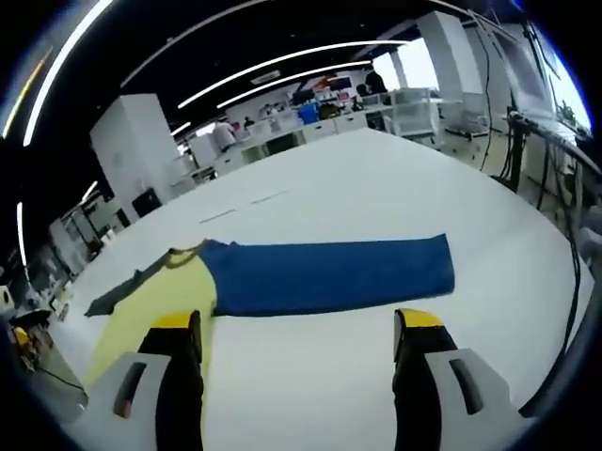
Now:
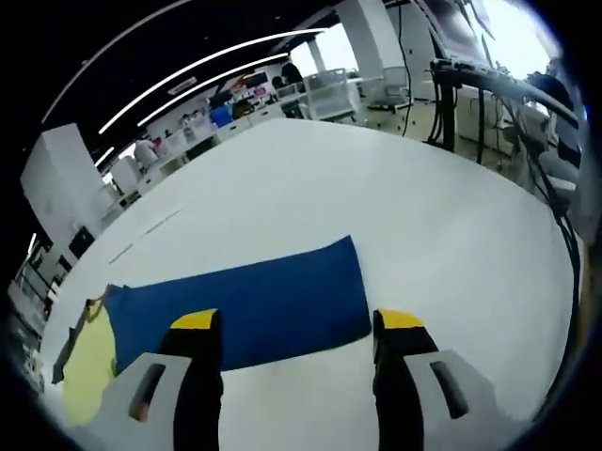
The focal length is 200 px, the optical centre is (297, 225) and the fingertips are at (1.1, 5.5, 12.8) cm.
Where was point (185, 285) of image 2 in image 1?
[298, 250]
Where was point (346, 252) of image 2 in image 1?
[441, 245]
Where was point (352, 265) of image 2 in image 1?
[445, 257]
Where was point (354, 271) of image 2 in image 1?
[446, 262]
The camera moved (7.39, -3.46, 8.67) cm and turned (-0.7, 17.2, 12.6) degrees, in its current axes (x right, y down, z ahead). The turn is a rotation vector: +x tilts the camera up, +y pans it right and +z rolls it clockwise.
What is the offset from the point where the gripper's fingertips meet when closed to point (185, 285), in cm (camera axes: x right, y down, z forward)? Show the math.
Same point in image 1: (298, 250)
Lens distortion: too large to triangulate
Estimated depth: about 19.8 cm
Right of the camera: about -12.9 cm
Down from the camera: about 6.9 cm
From the fingertips = (right, down, depth) - fingertips = (-12.9, 6.9, 19.8) - (1.1, 5.5, 12.8) = (-14.0, 1.4, 7.0) cm
Between the fingers? no
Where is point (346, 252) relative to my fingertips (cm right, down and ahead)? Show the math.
Same point in image 1: (441, 245)
Lens distortion: too large to triangulate
Estimated depth: about 16.1 cm
Right of the camera: about 4.1 cm
Down from the camera: about 2.2 cm
From the fingertips = (right, down, depth) - fingertips = (4.1, 2.2, 16.1) - (1.1, 5.5, 12.8) = (3.0, -3.3, 3.3) cm
Between the fingers? no
